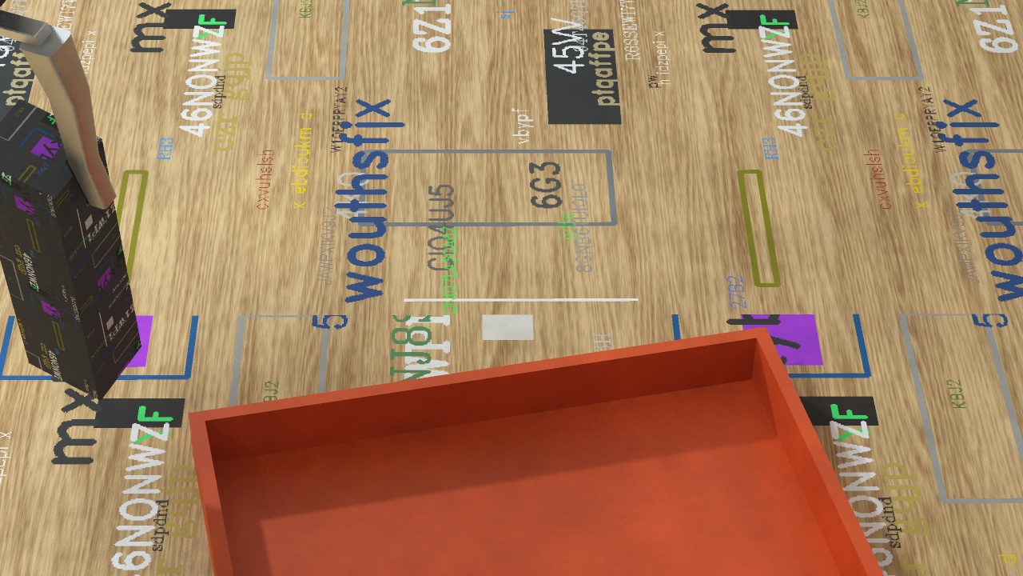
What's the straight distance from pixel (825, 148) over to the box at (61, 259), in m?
0.561
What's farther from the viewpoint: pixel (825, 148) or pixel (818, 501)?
pixel (825, 148)
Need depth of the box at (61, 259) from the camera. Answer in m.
0.995
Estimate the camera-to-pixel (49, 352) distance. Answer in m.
1.087
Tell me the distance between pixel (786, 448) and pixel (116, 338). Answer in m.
0.355
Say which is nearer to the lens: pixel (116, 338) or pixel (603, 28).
pixel (116, 338)
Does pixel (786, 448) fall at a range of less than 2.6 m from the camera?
Yep.
